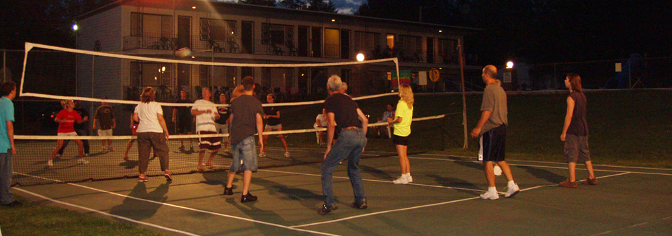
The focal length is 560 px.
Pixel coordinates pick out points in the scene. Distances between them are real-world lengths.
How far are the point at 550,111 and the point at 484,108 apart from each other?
14333mm

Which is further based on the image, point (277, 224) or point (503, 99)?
point (503, 99)

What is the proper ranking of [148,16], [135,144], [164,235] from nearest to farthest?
[164,235], [135,144], [148,16]

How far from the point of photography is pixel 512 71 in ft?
104

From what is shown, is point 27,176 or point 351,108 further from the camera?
point 27,176

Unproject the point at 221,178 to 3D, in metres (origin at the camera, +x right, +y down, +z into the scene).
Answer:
(-2.22, 1.17, 10.81)

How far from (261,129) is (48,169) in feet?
22.0

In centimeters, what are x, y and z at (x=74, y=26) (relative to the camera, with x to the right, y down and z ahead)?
(-947, -331, 2016)

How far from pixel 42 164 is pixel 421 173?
9.20 m

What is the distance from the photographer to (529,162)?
1327 centimetres

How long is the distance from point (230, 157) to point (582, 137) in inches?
371

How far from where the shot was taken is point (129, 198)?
8.34 meters

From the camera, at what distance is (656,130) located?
1630 cm

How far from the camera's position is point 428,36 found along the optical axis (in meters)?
46.7

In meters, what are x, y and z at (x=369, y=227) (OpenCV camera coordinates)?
(0.37, 1.21, 6.18)

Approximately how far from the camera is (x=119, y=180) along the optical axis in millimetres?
10500

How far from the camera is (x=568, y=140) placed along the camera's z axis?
9.21 meters

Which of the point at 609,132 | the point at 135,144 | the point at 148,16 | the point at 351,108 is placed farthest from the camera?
the point at 148,16

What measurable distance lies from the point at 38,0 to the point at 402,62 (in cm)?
3051

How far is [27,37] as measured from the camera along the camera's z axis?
44.1 m

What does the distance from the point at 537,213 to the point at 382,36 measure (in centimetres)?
3761

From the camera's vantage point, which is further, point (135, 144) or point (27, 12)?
point (27, 12)

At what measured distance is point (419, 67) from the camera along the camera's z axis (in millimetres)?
45031
